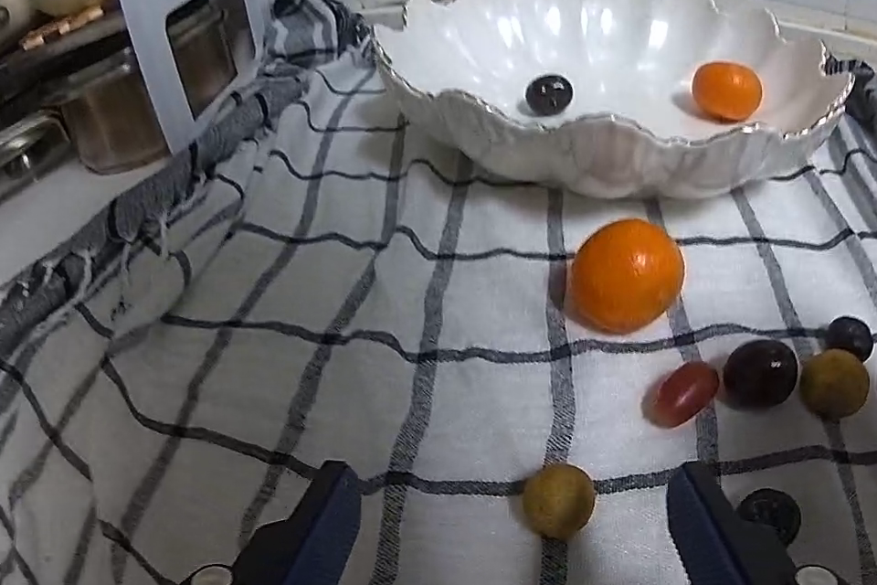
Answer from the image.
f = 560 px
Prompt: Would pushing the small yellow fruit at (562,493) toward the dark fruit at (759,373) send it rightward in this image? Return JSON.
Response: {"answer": "yes"}

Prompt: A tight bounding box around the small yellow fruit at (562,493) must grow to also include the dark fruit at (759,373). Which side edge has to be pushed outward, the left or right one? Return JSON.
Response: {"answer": "right"}

